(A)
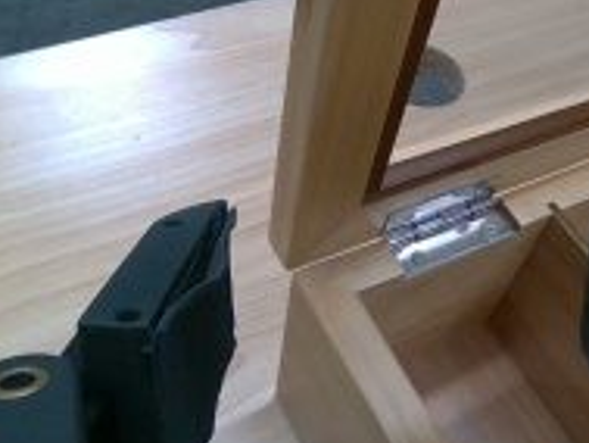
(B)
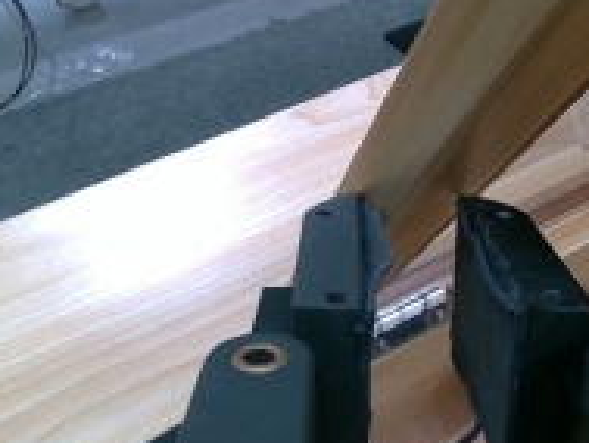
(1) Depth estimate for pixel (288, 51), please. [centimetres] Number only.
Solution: 167.8
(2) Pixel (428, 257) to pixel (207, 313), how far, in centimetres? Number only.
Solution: 12.9
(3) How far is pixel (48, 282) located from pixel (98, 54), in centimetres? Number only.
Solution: 147.4
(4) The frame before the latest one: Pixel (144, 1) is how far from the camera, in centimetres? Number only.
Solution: 143.8
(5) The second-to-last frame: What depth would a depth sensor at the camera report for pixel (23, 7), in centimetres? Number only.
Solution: 138.7
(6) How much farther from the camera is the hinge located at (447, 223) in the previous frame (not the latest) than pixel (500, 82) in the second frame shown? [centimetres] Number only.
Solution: 10.3
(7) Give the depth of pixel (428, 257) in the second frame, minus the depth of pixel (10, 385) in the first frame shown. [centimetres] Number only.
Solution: 16.8
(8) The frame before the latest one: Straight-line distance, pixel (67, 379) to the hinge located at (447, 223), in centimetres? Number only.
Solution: 13.5
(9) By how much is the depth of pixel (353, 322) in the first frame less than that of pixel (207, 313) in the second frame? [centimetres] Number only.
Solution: 16.2
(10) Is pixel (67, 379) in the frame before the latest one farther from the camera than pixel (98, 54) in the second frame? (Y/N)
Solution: N.
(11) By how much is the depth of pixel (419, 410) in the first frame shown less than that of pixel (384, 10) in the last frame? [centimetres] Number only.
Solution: 165.3
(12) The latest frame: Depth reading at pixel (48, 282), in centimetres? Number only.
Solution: 34.5
